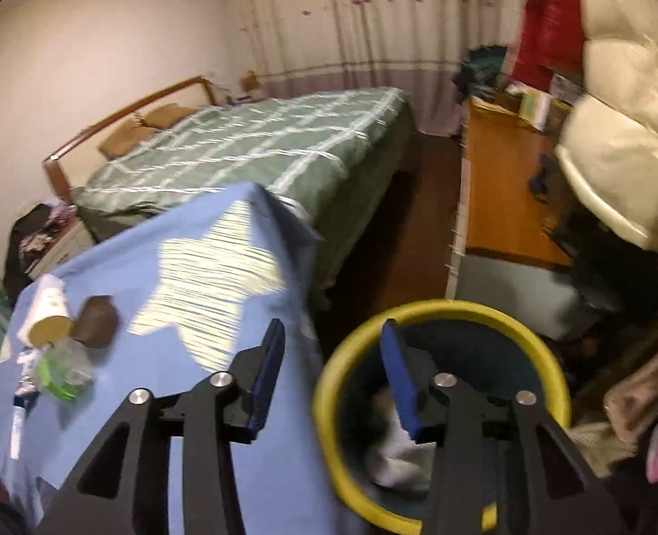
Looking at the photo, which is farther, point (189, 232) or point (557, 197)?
point (557, 197)

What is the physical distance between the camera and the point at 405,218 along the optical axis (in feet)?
5.204

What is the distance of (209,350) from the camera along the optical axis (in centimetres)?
22.4

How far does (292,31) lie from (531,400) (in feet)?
10.951

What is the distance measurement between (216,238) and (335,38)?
2875mm

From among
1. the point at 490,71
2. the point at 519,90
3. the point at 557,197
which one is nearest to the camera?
the point at 557,197

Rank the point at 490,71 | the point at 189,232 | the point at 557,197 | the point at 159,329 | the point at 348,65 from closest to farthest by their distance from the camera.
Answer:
1. the point at 159,329
2. the point at 189,232
3. the point at 557,197
4. the point at 490,71
5. the point at 348,65

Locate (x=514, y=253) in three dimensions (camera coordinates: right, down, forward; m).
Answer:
(0.361, -0.024, 0.461)

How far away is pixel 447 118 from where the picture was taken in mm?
2235

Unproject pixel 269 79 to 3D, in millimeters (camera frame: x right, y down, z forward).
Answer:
(-689, -2154, 2653)

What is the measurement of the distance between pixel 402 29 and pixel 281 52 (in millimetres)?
1352

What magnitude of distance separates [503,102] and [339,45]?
72.95 inches

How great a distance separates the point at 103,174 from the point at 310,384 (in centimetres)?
221.1

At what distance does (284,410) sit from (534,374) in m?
0.236

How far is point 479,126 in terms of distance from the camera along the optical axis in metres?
0.997

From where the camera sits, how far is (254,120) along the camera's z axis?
5.216 ft

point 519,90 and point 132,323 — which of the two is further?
point 519,90

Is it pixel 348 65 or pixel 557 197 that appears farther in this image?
pixel 348 65

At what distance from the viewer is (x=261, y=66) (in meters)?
2.571

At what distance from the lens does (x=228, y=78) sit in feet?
8.505

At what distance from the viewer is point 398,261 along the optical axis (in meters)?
1.361

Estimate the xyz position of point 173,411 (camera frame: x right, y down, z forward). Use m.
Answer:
(-0.046, 0.043, 0.066)

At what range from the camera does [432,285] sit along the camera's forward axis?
121.1 cm
